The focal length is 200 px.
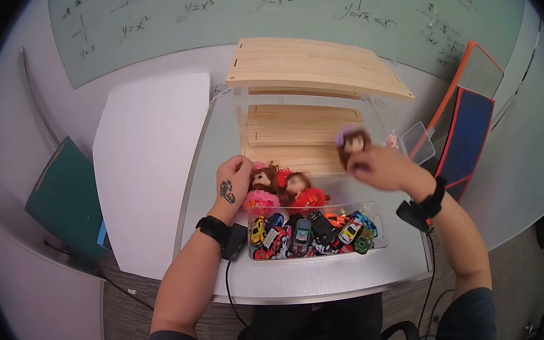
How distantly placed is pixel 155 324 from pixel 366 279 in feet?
1.323

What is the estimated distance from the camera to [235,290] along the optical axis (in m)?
0.336

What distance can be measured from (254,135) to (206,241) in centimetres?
27.0

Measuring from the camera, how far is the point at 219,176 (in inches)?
15.20

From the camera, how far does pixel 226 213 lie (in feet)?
1.181

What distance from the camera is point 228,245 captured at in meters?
0.341

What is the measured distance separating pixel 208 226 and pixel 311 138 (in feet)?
1.040

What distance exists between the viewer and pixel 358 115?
0.492 m

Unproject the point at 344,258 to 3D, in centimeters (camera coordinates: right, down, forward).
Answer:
(14.5, 17.7, 35.8)

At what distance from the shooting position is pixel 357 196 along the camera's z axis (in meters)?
0.458

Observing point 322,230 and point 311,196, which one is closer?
point 322,230

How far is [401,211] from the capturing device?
0.969 feet

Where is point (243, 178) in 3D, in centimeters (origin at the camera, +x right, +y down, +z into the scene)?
(-5.4, 1.6, 38.2)

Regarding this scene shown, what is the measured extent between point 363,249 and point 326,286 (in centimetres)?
11.1

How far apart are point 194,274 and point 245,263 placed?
0.111m

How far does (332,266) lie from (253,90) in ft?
1.418

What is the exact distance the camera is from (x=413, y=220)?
277 millimetres

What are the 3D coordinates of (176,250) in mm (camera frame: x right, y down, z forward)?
(-201, 165, 358)

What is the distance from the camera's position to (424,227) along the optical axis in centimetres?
27.1
